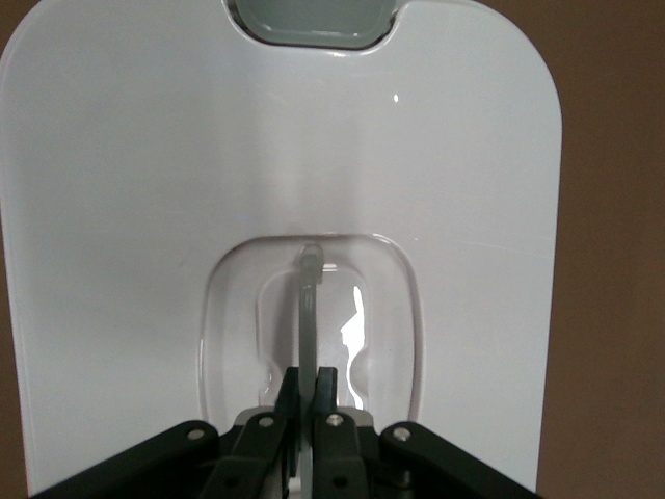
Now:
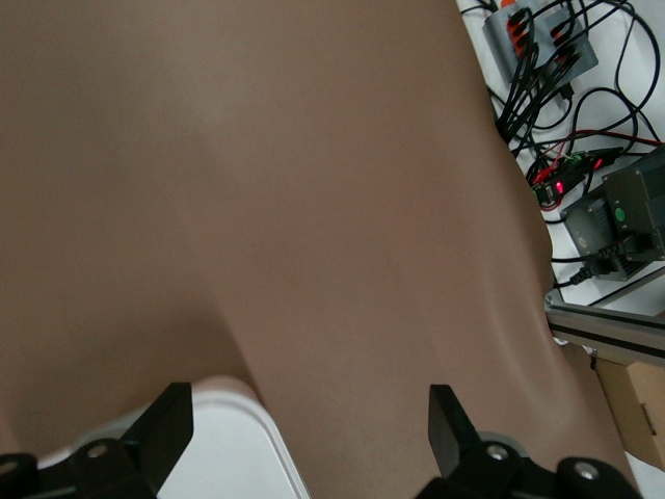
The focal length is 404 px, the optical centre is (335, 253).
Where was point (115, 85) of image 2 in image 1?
out of view
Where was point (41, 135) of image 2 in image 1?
out of view
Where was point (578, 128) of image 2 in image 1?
out of view
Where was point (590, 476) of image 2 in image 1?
on the gripper
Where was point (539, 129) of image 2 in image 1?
out of view
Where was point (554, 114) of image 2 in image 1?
out of view
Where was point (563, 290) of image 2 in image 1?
out of view
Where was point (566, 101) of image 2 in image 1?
out of view
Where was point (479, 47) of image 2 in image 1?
out of view
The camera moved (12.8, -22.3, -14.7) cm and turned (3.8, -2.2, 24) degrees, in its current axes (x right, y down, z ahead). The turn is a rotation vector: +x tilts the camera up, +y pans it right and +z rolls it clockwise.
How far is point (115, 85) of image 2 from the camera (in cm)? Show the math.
Same point in image 1: out of view, so can't triangulate
Depth by eye ≈ 46.4 cm
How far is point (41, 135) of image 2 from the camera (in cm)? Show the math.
Same point in image 1: out of view, so can't triangulate
Depth by eye ≈ 44.8 cm
